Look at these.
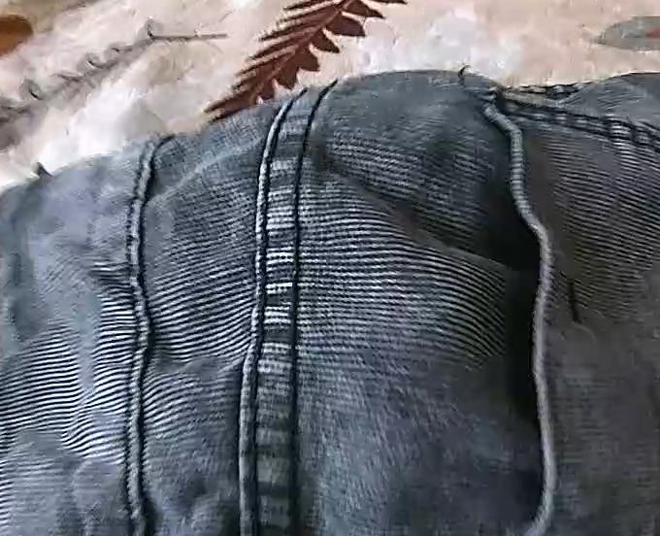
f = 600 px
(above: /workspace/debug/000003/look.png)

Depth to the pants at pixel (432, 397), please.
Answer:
9.7 cm.
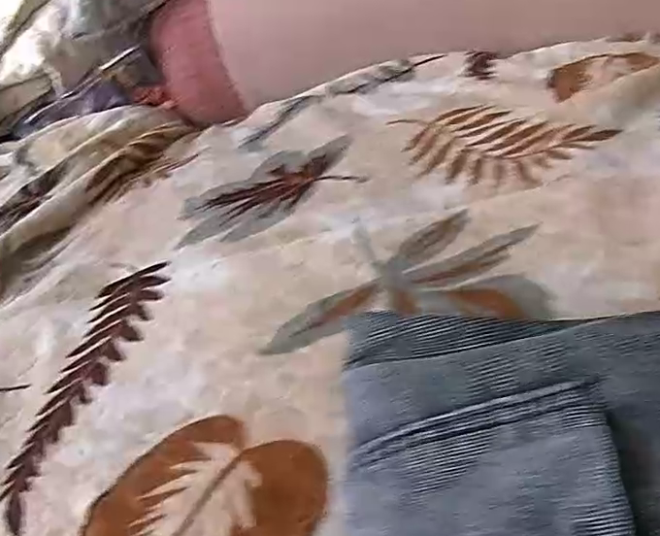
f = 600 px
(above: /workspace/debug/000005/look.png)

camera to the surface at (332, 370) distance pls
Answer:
30.0 cm.
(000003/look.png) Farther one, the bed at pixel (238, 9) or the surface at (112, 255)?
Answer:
The bed at pixel (238, 9).
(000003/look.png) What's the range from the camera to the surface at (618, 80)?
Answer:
17.0 cm.
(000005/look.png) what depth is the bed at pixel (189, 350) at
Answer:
34.7 cm.
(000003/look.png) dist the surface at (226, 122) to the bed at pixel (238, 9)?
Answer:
18.9 cm.
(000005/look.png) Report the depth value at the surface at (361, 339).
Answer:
23.5 cm.
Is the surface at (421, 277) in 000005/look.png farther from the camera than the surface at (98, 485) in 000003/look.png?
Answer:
Yes.
